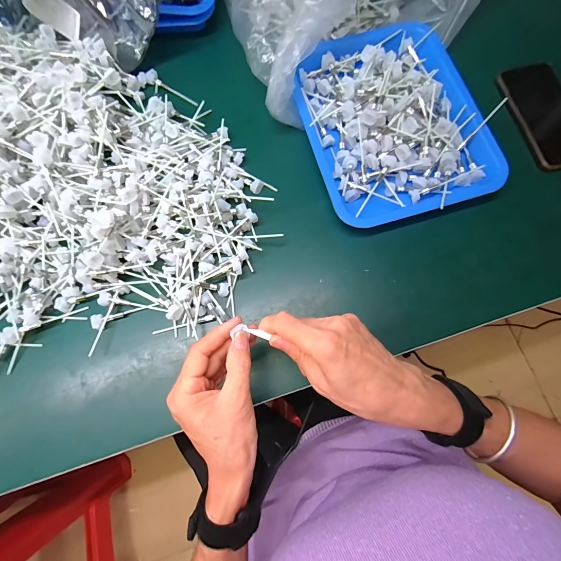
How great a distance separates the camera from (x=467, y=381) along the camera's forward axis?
120.6 centimetres

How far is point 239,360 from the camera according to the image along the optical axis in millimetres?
258

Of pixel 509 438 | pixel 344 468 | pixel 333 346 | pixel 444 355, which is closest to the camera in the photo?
pixel 333 346

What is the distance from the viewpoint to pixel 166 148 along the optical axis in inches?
15.64

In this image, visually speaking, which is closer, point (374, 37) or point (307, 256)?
point (307, 256)

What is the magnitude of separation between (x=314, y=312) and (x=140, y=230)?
0.238 meters

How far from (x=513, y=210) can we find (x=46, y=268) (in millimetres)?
594

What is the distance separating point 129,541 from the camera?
965 millimetres

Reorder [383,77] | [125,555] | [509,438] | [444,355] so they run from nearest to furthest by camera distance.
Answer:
1. [509,438]
2. [383,77]
3. [125,555]
4. [444,355]

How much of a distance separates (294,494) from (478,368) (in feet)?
3.702

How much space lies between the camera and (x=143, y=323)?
37.2 cm

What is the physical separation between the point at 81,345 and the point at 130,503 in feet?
3.106

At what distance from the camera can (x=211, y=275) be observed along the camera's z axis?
36.2cm

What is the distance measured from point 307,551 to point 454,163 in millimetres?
438

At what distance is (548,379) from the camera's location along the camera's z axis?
1078 millimetres

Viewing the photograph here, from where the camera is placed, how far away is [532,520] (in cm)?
19.7

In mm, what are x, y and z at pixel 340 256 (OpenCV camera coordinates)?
(76, -30, 385)

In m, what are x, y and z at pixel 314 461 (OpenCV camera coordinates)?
(0.043, 0.225, 0.380)

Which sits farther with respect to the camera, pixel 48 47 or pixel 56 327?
pixel 48 47

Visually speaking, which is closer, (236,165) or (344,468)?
(344,468)

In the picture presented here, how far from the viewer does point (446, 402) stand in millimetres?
251

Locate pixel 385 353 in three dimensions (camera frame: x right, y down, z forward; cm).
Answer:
(9.0, 6.2, 26.2)

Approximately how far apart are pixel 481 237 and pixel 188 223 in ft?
1.242
